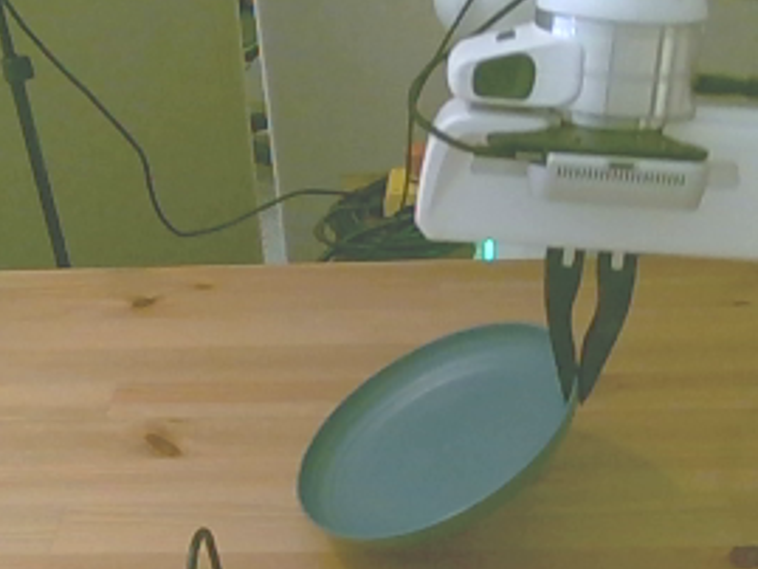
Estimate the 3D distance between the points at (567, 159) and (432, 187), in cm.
7.3
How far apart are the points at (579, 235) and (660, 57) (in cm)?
10.5
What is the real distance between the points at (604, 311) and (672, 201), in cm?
7.3
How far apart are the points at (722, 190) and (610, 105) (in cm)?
8.6
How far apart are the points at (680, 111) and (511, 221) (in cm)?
10.3
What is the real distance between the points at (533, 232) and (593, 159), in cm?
5.0
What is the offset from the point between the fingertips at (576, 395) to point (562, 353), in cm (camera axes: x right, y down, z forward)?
-1.2, -2.5, -2.3
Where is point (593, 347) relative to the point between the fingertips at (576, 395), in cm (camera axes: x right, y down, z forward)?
0.5, -2.9, -2.5
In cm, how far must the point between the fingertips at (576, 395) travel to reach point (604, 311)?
6.1
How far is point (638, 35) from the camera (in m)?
0.529
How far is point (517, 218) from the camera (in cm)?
59.5
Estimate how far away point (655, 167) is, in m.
0.583
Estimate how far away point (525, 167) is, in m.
0.587
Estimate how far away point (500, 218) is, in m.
0.596
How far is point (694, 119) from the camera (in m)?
0.572
